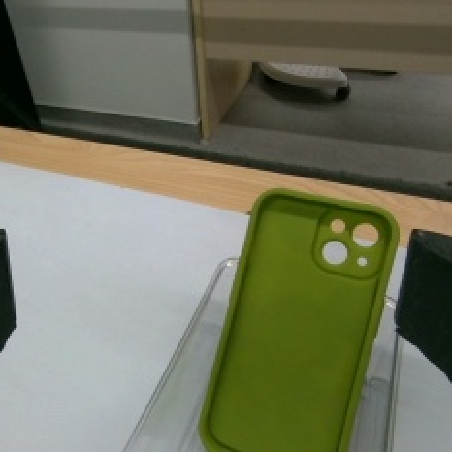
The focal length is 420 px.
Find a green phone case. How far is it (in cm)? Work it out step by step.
Position in the image: (322, 241)
Edges: (228, 312), (371, 347)
Size in pixels = sqrt((371 - 228)**2 + (347 - 312)**2) = 147 px
Actual size ~ 7.4 cm
Distance from the camera = focal length * actual size / size in pixels = 420 * 7.4 / 147 = 21.1 cm
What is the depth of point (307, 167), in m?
1.46
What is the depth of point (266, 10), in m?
1.24
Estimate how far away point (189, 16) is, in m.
1.33
